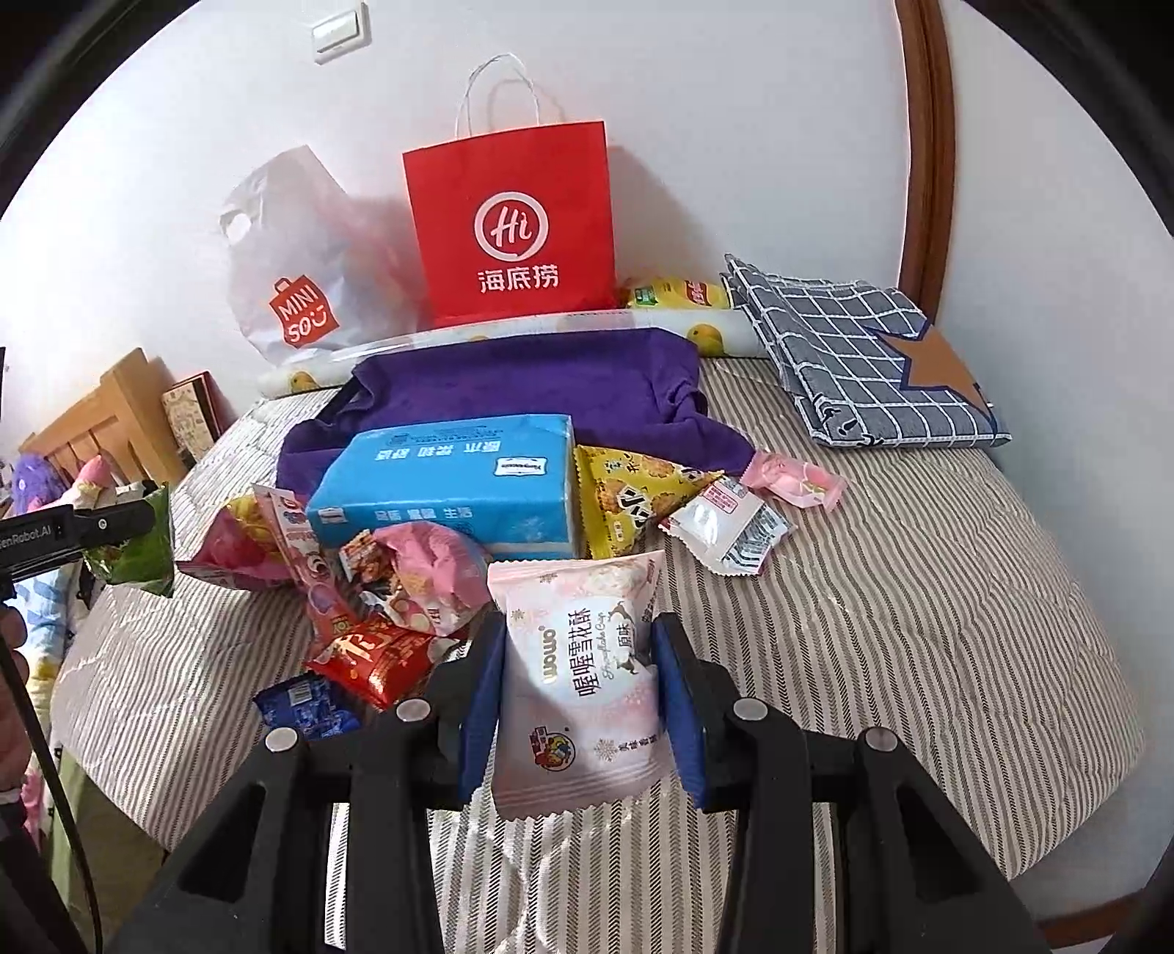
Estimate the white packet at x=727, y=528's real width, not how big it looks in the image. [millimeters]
Roughly 55 millimeters.
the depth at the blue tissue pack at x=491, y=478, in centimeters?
It's roughly 23.4 centimeters from the lens.
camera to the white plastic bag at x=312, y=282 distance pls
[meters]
Looks like 0.430 meters.
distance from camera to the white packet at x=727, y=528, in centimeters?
It's roughly 24.9 centimeters from the lens.
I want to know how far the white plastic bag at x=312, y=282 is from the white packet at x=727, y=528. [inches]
Just about 21.1 inches.
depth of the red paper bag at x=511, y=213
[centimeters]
42.1 centimeters.
